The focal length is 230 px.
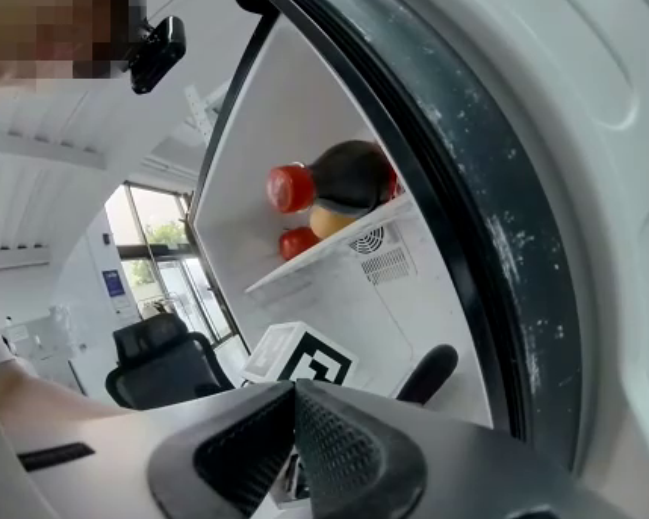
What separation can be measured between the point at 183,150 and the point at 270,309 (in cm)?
537.0

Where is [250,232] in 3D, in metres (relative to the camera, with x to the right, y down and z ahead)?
(-0.150, -0.057, 0.448)

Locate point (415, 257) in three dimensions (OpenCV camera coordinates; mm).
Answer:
(139, -3, 344)

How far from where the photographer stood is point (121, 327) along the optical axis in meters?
2.457

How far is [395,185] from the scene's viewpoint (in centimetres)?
17.3

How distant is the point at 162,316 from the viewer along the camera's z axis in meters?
0.880

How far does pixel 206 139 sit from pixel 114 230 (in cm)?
391.5

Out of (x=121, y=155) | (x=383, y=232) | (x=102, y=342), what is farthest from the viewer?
(x=102, y=342)

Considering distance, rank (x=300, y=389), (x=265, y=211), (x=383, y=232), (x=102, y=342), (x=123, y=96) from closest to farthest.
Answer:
(x=300, y=389) → (x=383, y=232) → (x=265, y=211) → (x=123, y=96) → (x=102, y=342)

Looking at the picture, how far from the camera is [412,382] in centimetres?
26.3

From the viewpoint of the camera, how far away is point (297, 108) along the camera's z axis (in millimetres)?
225

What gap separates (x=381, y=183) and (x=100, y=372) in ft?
11.810

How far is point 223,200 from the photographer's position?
349 millimetres

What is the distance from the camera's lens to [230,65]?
51.65 inches

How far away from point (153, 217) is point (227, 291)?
16.909 feet

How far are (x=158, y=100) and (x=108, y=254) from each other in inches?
109.63

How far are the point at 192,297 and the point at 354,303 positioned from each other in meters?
4.947

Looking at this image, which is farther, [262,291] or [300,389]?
[262,291]

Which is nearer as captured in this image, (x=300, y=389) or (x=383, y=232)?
(x=300, y=389)

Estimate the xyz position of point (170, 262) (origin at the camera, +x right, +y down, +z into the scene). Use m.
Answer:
(-3.234, 0.047, 4.168)

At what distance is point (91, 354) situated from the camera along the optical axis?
73.51 inches

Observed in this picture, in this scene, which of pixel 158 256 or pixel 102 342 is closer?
pixel 102 342

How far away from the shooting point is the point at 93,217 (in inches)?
67.38
